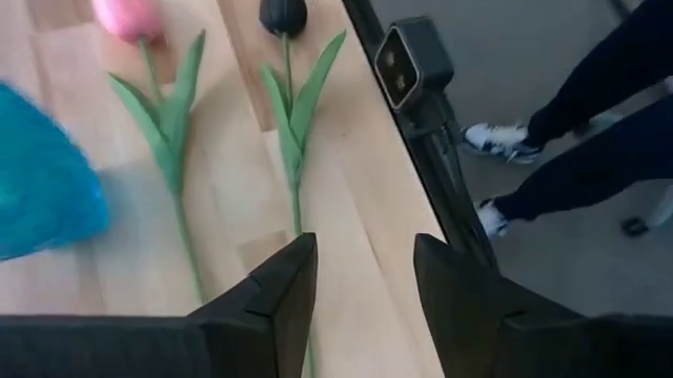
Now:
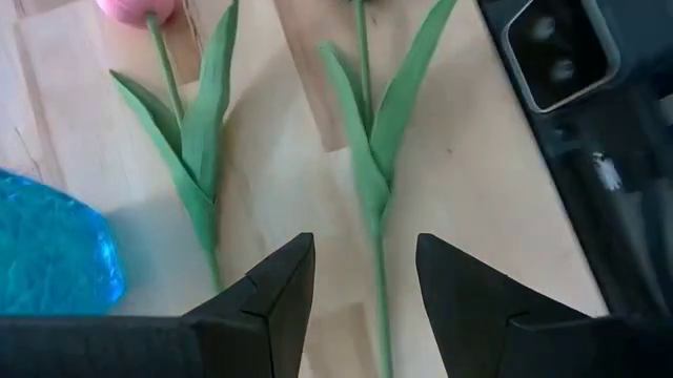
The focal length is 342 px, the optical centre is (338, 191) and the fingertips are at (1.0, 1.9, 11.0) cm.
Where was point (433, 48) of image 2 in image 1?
[330, 67]
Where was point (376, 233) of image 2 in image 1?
[293, 182]
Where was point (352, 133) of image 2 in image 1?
[280, 121]
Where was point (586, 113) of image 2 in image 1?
[421, 111]
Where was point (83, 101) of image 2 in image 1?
[84, 92]
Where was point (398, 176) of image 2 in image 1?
[308, 147]
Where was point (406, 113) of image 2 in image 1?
[313, 106]
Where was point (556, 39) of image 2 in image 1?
[398, 65]
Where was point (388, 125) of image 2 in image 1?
[302, 114]
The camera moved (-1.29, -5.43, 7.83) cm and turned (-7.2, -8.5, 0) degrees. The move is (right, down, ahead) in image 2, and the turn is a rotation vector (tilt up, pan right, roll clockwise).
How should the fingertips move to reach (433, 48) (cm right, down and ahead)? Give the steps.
Match in image 1: (330, 67)
Lens distortion: small
With the camera's turn undone = (330, 67) rotated by (7.2, 8.5, 0) degrees = (382, 14)
Shift in x = 382 - 433 = -51 px
Pixels from centre = 382 - 338 = 44 px
Depth = (focal length * move right - pixels from centre * move ahead) / shift = (342 * (-1.29) - 44 * 7.83) / (-51) = (-441.18 - 344.52) / (-51) = -785.7 / (-51) = 15.4 cm
Right of the camera = (x - centre x) * depth / focal length = (433 - 338) * 15.4 / 342 = 4.3 cm
Down from the camera = (y - centre y) * depth / focal length = (48 - 191) * 15.4 / 342 = -6.4 cm
From the fingertips = (right, down, depth) - fingertips = (4.3, -6.4, 15.4) - (1.0, 1.9, 11.0) = (3.3, -8.3, 4.4) cm
Would closing now pinch that exact spot? no
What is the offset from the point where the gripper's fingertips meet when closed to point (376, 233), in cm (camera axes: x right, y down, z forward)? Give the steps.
Match in image 1: (293, 182)
Lens distortion: small
With the camera's turn undone = (293, 182) rotated by (7.2, 8.5, 0) degrees = (344, 139)
Shift in y = 139 - 233 = -94 px
Pixels from centre = 139 - 191 = -52 px
Depth = (focal length * move down - pixels from centre * move ahead) / shift = (342 * (-5.43) - (-52) * 7.83) / (-94) = (-1857.06 - (-407.16)) / (-94) = -1449.9 / (-94) = 15.4 cm
Right of the camera = (x - centre x) * depth / focal length = (376 - 338) * 15.4 / 342 = 1.7 cm
Down from the camera = (y - centre y) * depth / focal length = (233 - 191) * 15.4 / 342 = 1.9 cm
From the fingertips = (right, down, depth) - fingertips = (1.7, 1.9, 15.4) - (1.0, 1.9, 11.0) = (0.7, 0.0, 4.4) cm
Would closing now pinch that exact spot? no
